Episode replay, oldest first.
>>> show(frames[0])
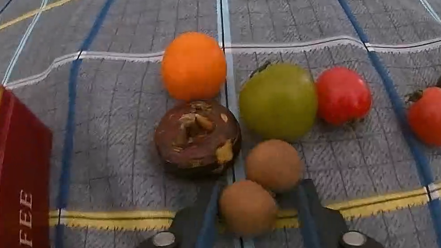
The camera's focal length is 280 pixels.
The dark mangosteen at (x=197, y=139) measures 4 centimeters across.
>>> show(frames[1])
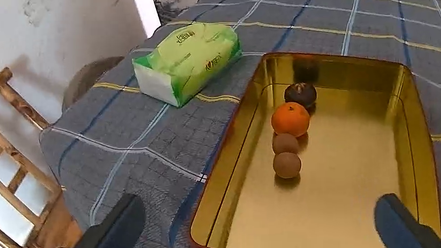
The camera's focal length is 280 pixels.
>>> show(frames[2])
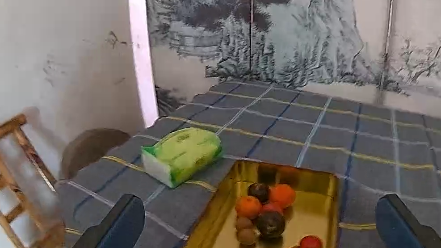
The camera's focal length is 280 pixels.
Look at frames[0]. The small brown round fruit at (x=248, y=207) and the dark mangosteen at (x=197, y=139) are 4 centimeters apart.
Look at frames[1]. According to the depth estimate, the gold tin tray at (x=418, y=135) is 23 centimeters from the camera.
